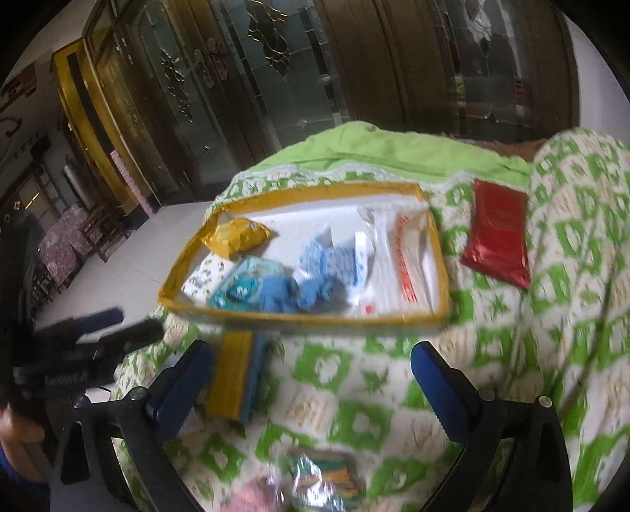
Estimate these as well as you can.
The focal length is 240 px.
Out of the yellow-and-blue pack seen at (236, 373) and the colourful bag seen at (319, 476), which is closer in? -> Going with the colourful bag.
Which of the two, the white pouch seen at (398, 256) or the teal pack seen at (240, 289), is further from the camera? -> It would be the teal pack.
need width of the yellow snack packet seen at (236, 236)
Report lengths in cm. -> Around 7.5 centimetres, I'd say.
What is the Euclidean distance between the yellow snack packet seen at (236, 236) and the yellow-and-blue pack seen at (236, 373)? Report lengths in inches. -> That's roughly 6.5 inches.
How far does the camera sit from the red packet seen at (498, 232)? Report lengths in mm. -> About 194 millimetres from the camera.
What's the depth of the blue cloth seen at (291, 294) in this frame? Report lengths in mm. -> It's 208 millimetres away.
